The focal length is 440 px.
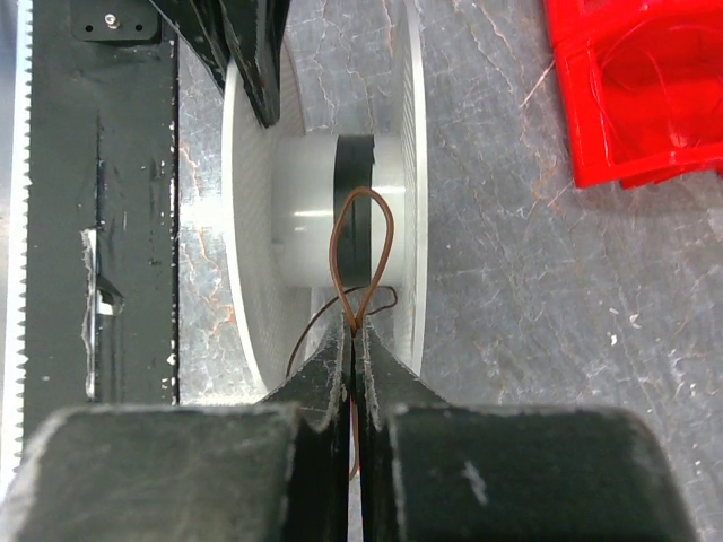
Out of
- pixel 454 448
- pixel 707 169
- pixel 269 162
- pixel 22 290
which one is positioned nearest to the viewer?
pixel 454 448

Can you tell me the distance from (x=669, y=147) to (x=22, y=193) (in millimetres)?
541

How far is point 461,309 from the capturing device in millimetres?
357

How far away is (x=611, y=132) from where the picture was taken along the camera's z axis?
0.334 metres

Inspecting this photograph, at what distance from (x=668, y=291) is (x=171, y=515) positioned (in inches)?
17.05

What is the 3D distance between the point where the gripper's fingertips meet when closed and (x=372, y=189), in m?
0.078

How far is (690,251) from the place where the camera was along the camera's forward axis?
0.371 meters

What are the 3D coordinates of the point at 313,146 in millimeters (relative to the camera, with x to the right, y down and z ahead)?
(-22, -61, 214)

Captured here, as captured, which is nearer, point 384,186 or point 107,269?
point 384,186

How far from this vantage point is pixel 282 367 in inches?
8.34

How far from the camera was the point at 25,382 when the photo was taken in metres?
0.333

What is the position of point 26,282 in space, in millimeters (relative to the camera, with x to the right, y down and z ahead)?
(-261, 9, 342)

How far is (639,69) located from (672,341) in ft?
0.760

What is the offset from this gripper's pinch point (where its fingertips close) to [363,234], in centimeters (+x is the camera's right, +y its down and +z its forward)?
(0.4, -3.5, 5.5)

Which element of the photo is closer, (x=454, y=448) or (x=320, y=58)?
(x=454, y=448)

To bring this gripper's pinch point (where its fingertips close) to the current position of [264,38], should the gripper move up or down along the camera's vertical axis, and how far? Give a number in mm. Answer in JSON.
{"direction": "up", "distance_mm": 102}

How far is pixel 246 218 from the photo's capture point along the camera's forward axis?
16.4 cm

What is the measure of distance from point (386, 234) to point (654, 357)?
11.69 inches

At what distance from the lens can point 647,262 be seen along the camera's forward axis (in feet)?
1.210

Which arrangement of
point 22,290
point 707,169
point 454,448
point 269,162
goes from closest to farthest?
point 454,448 < point 269,162 < point 22,290 < point 707,169

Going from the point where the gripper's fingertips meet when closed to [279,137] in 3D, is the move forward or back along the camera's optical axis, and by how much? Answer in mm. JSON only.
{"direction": "forward", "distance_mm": 65}

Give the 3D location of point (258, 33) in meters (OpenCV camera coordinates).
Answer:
(-0.033, -0.077, 0.142)

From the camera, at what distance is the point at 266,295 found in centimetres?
18.5

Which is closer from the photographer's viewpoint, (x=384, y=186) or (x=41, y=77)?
(x=384, y=186)

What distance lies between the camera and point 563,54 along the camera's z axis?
0.350m

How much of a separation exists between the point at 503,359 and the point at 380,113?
22.8cm

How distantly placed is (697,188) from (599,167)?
12.1 centimetres
